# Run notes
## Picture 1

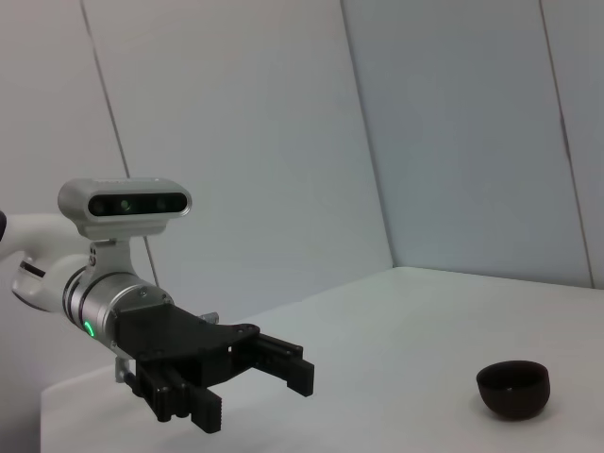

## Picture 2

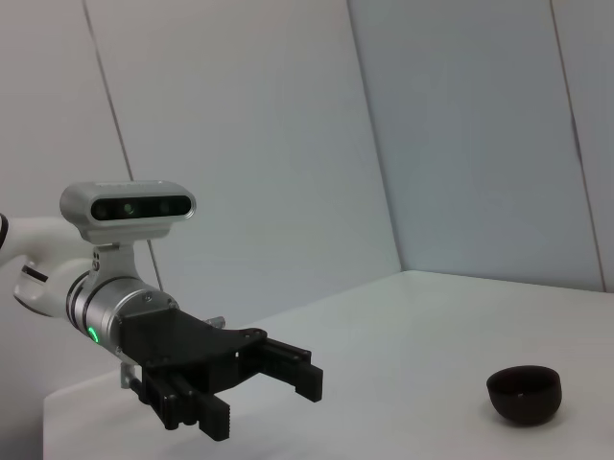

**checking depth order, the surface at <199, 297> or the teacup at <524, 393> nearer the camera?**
The teacup at <524, 393> sits closer.

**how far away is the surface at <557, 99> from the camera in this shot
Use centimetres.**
It's 65.7 centimeters away.

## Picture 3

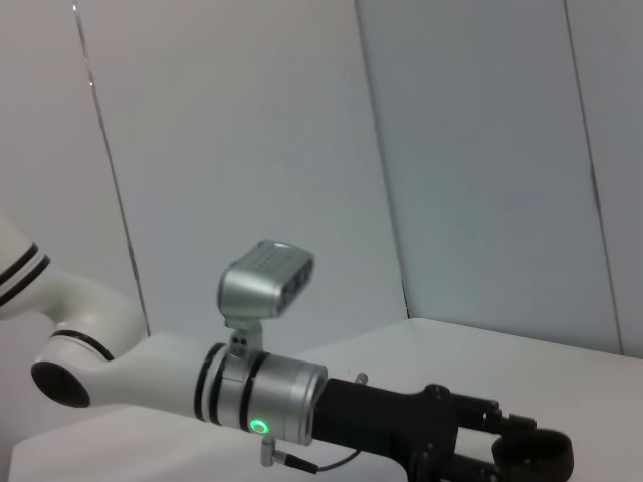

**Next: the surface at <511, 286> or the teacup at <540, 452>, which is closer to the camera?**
It looks like the teacup at <540, 452> is nearer.

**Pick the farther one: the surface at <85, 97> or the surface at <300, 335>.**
The surface at <300, 335> is the more distant one.

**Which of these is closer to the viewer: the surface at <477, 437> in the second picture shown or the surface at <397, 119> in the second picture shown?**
It looks like the surface at <477, 437> in the second picture shown is nearer.

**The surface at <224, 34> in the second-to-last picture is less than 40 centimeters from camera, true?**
no

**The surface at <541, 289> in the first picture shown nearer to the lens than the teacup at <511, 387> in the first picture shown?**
no

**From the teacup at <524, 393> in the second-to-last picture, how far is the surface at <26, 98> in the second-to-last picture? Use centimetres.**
Estimated: 68.0 centimeters.

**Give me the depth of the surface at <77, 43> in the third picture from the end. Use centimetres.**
77.7 centimeters or so.

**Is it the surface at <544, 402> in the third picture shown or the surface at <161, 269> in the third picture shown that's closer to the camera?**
The surface at <544, 402> in the third picture shown is the nearer one.

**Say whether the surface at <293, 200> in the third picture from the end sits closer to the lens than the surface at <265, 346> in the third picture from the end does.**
no

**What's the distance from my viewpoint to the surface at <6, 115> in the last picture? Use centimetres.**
About 73.7 centimeters from the camera.

